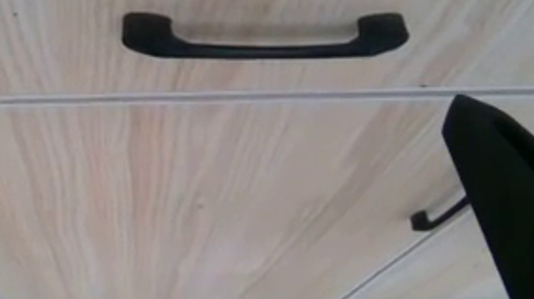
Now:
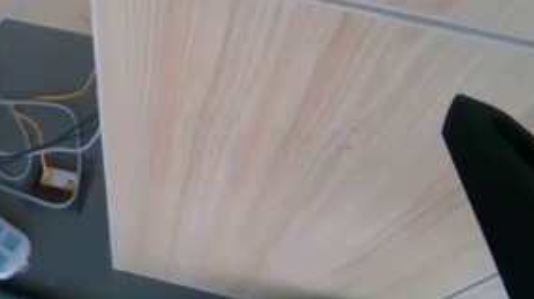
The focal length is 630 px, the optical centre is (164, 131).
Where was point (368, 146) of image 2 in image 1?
[218, 201]
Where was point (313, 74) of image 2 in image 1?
[130, 159]
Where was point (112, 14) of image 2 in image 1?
out of view
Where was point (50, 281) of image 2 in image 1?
out of view
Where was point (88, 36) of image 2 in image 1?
out of view
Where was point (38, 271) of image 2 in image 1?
out of view
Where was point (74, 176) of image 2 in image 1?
out of view
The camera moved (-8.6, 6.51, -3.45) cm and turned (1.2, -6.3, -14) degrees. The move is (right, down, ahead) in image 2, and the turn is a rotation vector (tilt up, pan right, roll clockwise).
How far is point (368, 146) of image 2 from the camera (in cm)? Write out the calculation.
Match in image 1: (218, 201)
Lens distortion: small
With the camera's turn undone = (218, 201) rotated by (-1.2, 6.3, 14) degrees = (268, 235)
Parallax in x = 268 - 368 = -100 px
Pixels from centre = 268 - 164 = 104 px
Depth = (focal length * move right - pixels from centre * move ahead) / parallax = (630 * (-8.6) - 104 * (-3.45)) / (-100) = (-5418 - (-358.8)) / (-100) = -5059.2 / (-100) = 50.6 cm
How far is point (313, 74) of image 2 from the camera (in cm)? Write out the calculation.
Match in image 1: (130, 159)
Lens distortion: small
With the camera's turn undone = (130, 159) rotated by (-1.2, 6.3, 14) degrees = (191, 171)
Parallax in x = 191 - 313 = -122 px
Pixels from centre = 191 - 164 = 27 px
Depth = (focal length * move right - pixels from centre * move ahead) / parallax = (630 * (-8.6) - 27 * (-3.45)) / (-122) = (-5418 - (-93.15)) / (-122) = -5324.85 / (-122) = 43.6 cm
